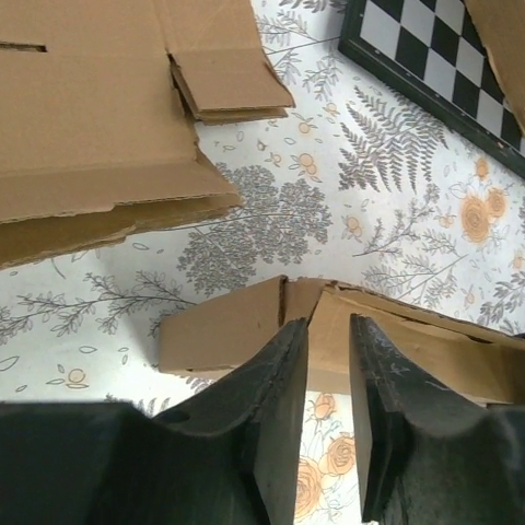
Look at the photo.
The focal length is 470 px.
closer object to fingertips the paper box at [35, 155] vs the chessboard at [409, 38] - The paper box.
